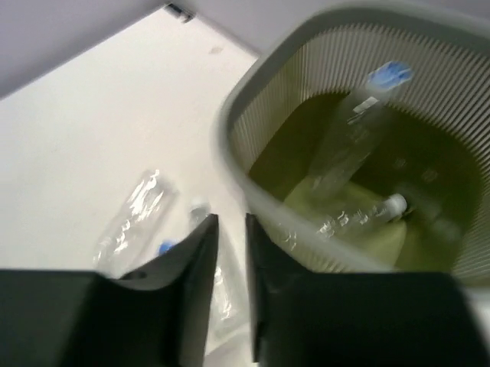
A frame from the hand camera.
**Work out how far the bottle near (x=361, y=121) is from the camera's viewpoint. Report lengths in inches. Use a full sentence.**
The bottle near (x=361, y=121) has a depth from the camera of 15.0 in.

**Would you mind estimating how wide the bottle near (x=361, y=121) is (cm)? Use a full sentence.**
To grasp the bottle near (x=361, y=121), the gripper must open about 7.2 cm.

